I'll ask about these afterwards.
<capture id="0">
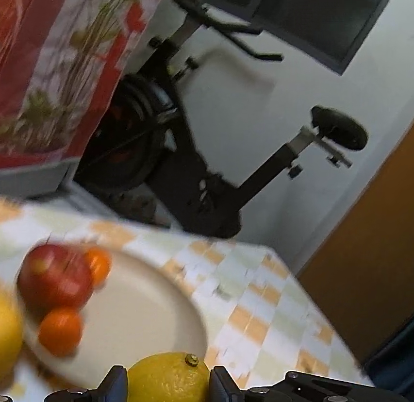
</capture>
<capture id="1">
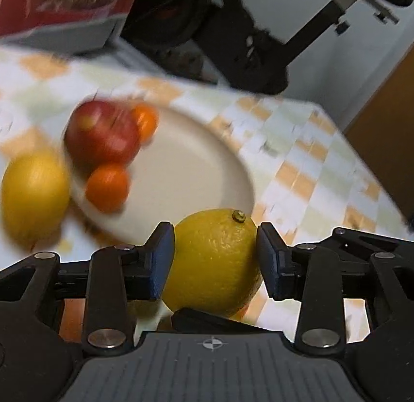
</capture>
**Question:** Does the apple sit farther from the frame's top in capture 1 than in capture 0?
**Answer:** no

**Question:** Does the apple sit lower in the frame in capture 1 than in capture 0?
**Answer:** no

